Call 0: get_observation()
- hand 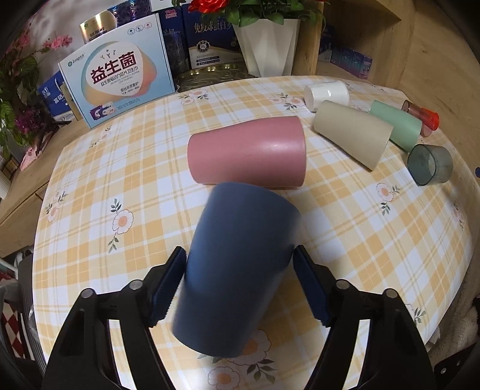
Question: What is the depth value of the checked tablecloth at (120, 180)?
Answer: 21.2 cm

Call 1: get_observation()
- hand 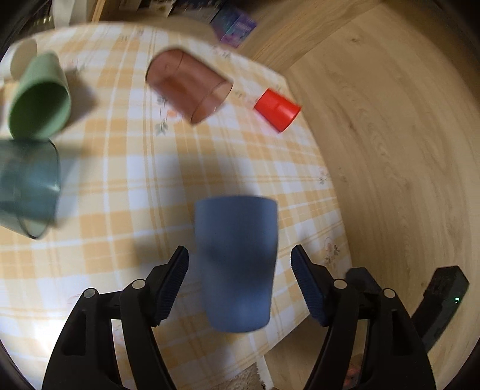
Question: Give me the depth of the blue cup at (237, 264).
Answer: 11.8 cm

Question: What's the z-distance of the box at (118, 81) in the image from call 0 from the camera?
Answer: 31.2 cm

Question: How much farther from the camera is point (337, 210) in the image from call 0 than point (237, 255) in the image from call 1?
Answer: 5.9 cm

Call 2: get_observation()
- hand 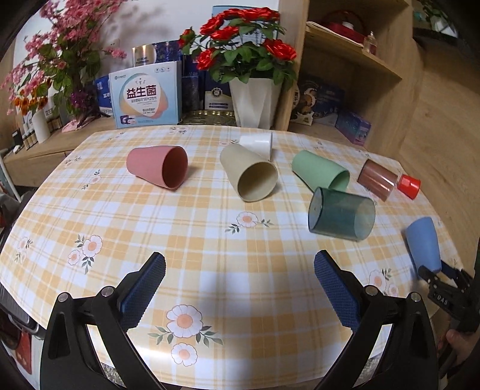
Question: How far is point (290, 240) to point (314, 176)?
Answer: 12.6 cm

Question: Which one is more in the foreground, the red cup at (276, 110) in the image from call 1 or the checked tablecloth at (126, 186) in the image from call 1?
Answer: The checked tablecloth

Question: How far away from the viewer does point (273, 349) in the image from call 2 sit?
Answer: 13.9 cm

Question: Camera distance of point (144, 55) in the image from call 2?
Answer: 48.1 cm

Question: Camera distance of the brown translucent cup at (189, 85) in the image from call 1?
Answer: 16.2 cm

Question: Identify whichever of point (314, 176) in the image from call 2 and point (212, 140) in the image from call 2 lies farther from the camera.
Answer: Point (212, 140) in the image from call 2

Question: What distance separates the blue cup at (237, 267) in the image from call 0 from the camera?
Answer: 8.5 cm

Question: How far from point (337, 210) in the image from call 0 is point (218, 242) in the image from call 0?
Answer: 14.5 cm

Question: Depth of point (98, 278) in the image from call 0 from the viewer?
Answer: 14.2 cm

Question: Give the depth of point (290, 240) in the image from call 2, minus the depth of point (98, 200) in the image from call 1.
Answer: 12.2 cm

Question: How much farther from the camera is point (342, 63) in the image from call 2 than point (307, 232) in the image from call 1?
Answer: 32.4 cm

